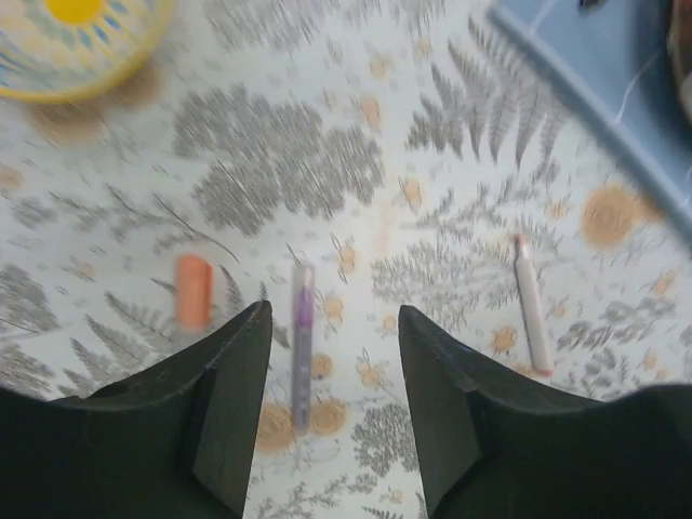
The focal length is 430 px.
In which direction, rightward or leftward from the camera, would a sideways sweep of the short white pen @ (530, 292) bring it into contact with the orange cap @ (193, 276)?
=> leftward
Which direction, right or left, is a sideways-moving arm going if it passes over the purple-grey pen @ (304, 300) before the short white pen @ (530, 292)?
=> right
An arrow in the image starts at the purple-grey pen @ (304, 300) and ends at the orange cap @ (193, 276). Ignoring vertical movement, which way does it point, right or left?
=> left
